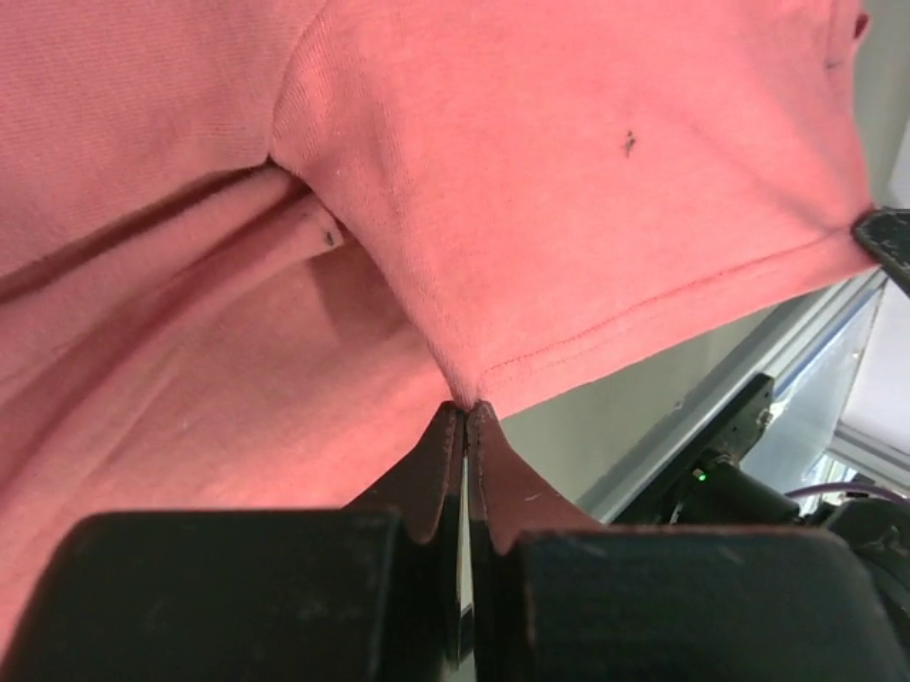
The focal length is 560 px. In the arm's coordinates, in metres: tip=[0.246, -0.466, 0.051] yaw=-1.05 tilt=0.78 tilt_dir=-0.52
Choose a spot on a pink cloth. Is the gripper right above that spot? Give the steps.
Pink cloth: at (566, 191)
Where the gripper would land: (407, 371)
Offset right in the picture ≈ 0.051 m
Offset up in the picture ≈ 0.049 m
Picture right, in the arm's axes = (cos(yaw), sin(yaw)) = (cos(-1.05), sin(-1.05)) = (0.498, -0.867)
Picture up, in the arm's axes = (-sin(yaw), cos(yaw)) = (0.867, 0.498)
Move = offset right × picture right + offset up × picture up = 0.051 × (0.498, -0.867) + 0.049 × (0.867, 0.498) = (0.068, -0.020) m
New position = tip + move = (0.246, -0.466) + (0.068, -0.020) = (0.314, -0.486) m
Length of the move = √(0.068² + (-0.020)²) = 0.071 m
Lined up (within 0.02 m)? 0.071 ≥ 0.02, so no
